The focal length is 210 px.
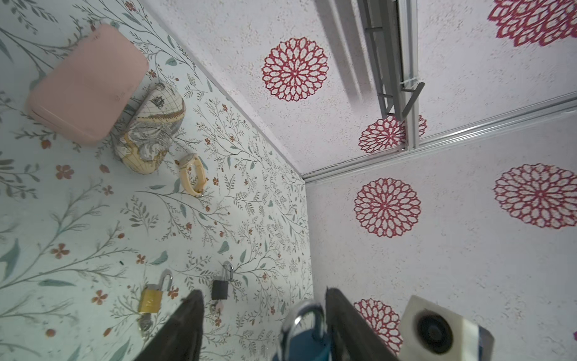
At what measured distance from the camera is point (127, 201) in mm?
263

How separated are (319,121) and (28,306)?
27.45 inches

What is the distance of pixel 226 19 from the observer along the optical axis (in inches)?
17.29

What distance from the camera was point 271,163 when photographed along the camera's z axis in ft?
2.215

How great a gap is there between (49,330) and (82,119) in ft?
0.658

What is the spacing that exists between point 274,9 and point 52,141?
43.6 centimetres

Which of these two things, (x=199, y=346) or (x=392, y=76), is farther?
(x=392, y=76)

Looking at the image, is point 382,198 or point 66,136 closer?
point 66,136

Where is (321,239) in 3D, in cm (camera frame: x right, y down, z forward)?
(12.5, 22.0, 85.4)

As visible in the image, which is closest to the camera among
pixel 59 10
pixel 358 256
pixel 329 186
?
pixel 59 10

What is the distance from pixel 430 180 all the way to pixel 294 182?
455mm

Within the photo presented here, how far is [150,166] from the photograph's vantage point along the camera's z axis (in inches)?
10.83

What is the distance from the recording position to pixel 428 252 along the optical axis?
26.94 inches

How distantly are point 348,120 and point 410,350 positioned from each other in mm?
640

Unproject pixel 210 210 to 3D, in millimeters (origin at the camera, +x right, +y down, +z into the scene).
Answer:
(-152, 54, 395)

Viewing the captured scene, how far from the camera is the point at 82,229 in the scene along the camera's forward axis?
8.42 inches

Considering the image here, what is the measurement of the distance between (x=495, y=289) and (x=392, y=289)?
23.2cm

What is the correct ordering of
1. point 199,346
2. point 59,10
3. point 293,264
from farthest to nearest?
point 293,264, point 59,10, point 199,346

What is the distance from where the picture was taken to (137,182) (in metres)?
0.281

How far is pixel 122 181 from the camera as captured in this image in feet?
0.863

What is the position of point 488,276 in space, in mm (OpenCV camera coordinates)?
(515, 232, 607)

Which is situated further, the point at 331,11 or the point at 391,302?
the point at 391,302

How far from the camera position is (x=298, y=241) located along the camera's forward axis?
0.715m
